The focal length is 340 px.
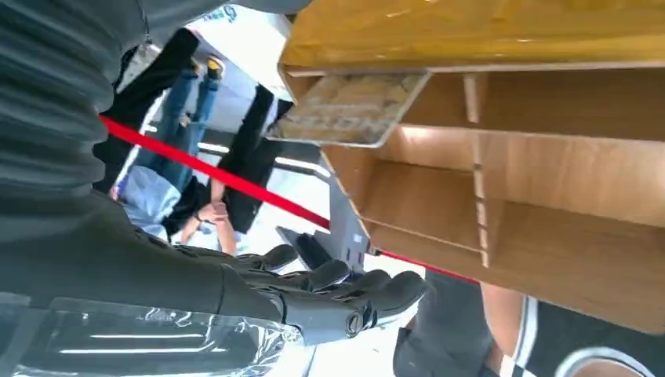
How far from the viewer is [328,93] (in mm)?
152

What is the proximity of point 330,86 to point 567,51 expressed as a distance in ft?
0.299

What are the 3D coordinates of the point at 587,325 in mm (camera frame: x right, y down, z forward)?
(562, 296, 741)

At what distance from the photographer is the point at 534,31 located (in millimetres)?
114

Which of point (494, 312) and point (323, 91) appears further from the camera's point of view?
point (494, 312)

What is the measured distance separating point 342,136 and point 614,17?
0.301ft

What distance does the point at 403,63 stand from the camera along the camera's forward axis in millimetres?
141

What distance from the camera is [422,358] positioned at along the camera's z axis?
5.675 ft

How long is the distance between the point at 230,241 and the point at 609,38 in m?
1.825

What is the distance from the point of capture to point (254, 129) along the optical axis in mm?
2028

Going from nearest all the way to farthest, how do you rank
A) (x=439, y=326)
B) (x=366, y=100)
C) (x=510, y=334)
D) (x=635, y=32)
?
(x=635, y=32) → (x=366, y=100) → (x=510, y=334) → (x=439, y=326)

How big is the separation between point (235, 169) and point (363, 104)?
6.293 feet

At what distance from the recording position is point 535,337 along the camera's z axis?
2.603 feet

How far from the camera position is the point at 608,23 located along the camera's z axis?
10.3 centimetres

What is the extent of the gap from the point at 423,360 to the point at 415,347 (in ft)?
0.239

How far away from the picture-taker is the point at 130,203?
2096 millimetres

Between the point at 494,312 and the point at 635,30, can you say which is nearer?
the point at 635,30

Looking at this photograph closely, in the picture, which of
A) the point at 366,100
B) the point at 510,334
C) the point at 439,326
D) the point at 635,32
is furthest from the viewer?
the point at 439,326

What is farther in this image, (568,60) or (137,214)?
(137,214)

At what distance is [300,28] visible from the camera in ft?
0.599

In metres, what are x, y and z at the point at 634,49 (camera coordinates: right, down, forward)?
(0.088, -0.041, 0.099)

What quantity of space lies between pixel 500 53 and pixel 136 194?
93.25 inches

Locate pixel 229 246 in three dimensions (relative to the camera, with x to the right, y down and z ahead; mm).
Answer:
(-547, 290, 1788)
